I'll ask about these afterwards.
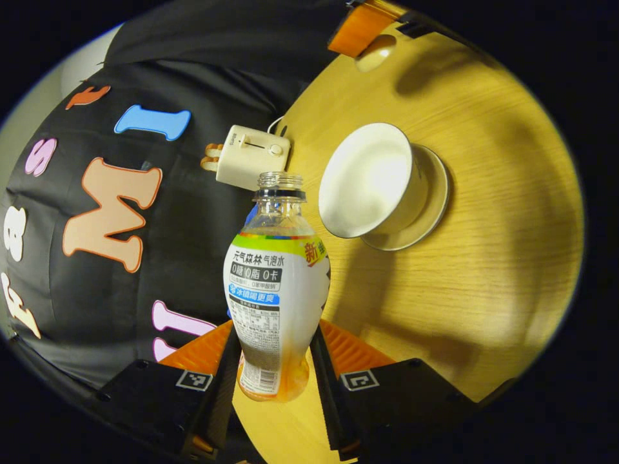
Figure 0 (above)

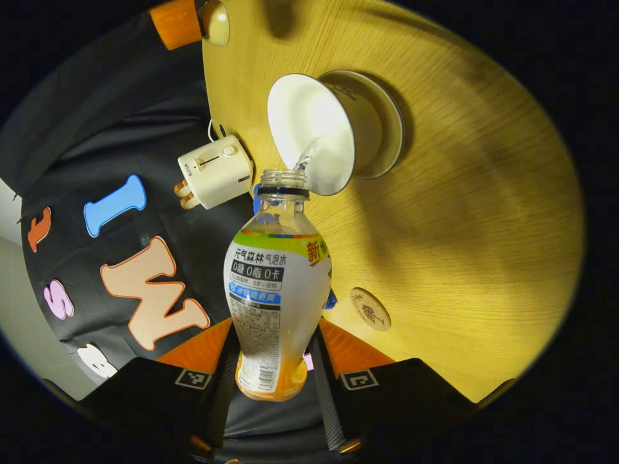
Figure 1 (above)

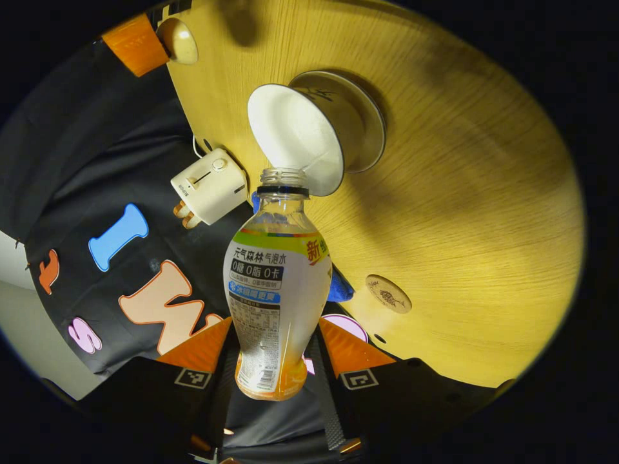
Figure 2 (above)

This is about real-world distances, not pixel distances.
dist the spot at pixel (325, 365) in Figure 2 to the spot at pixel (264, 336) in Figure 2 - 0.035 meters
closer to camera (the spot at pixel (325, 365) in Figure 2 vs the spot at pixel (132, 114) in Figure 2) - The spot at pixel (325, 365) in Figure 2
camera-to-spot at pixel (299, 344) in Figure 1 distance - 0.099 meters
